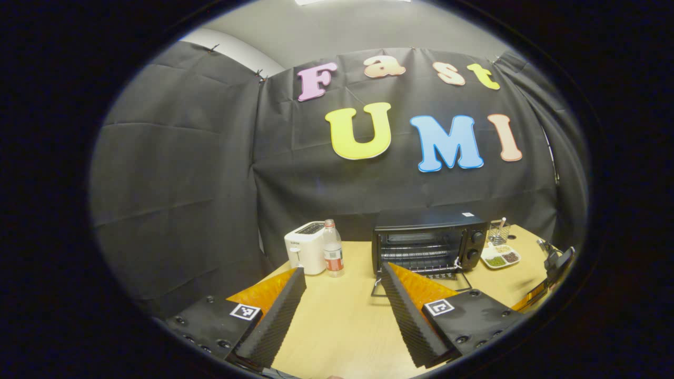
Estimate the camera's range to the point at [363, 271]. [inches] Use a full sentence. In camera coordinates, the point at [363, 271] has a depth of 22.7 inches.
Estimate the camera's range to the point at [293, 201]. [inches] Use a full sentence. In camera coordinates, the point at [293, 201] has a depth of 37.5 inches.
Estimate the camera's range to the point at [389, 213]. [inches] Use a full sentence. In camera coordinates, the point at [389, 213] has a depth of 25.1 inches.
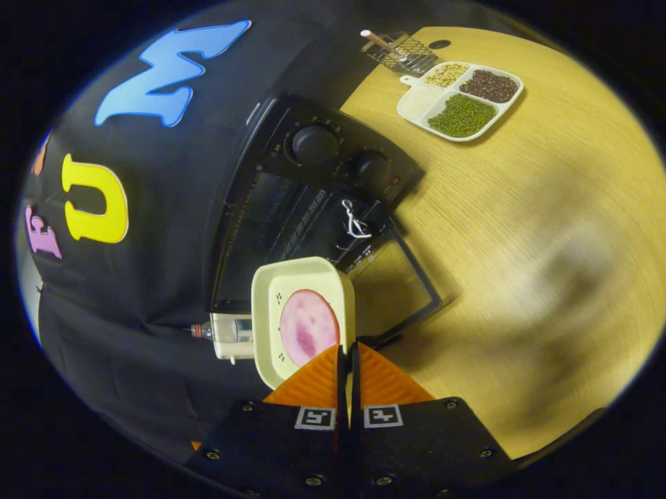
Estimate the camera's range to the point at [344, 239]. [inches] Use a full sentence. In camera coordinates, the point at [344, 239] has a depth of 9.5 inches.
Estimate the camera's range to the point at [494, 278]. [inches] Use a full sentence. In camera coordinates, the point at [494, 278] has a depth of 6.1 inches.
Estimate the camera's range to the point at [457, 350]. [inches] Use a full sentence. In camera coordinates, the point at [457, 350] has a depth of 6.7 inches.
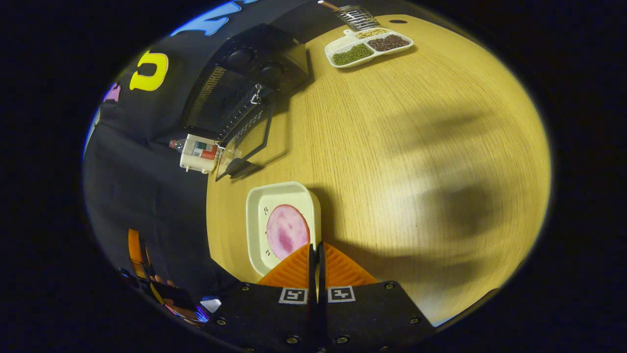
Estimate the camera's range to the point at [329, 165]. [inches] Use a full sentence. In camera coordinates, the point at [329, 165] has a depth of 7.2 inches.
Estimate the camera's range to the point at [290, 215]. [inches] Use a full sentence. In camera coordinates, the point at [290, 215] has a depth of 6.8 inches.
Estimate the camera's range to the point at [193, 201]. [inches] Use a full sentence. In camera coordinates, the point at [193, 201] has a depth of 30.0 inches.
